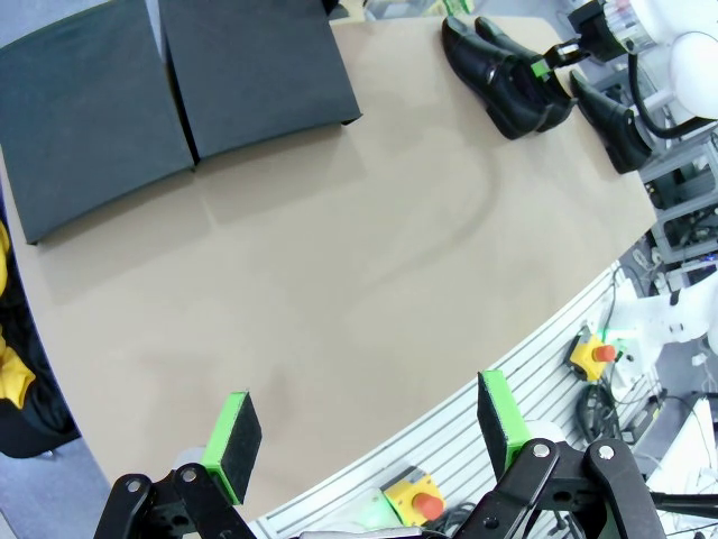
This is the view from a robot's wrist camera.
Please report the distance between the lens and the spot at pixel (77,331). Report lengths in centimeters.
The spot at pixel (77,331) has a depth from the camera of 38.6 centimeters.
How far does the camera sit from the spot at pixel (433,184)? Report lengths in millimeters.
The depth of the spot at pixel (433,184) is 592 millimeters.
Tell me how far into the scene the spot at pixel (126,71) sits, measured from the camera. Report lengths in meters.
In camera coordinates, the spot at pixel (126,71) has a depth of 0.365 meters.
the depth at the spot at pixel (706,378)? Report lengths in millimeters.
The spot at pixel (706,378) appears at a camera distance of 1864 millimeters.
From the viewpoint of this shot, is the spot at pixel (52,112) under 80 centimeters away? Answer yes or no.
yes
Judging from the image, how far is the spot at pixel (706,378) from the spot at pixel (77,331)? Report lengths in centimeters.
The actual distance between the spot at pixel (706,378) and the spot at pixel (77,331) is close to 299.9 centimeters.
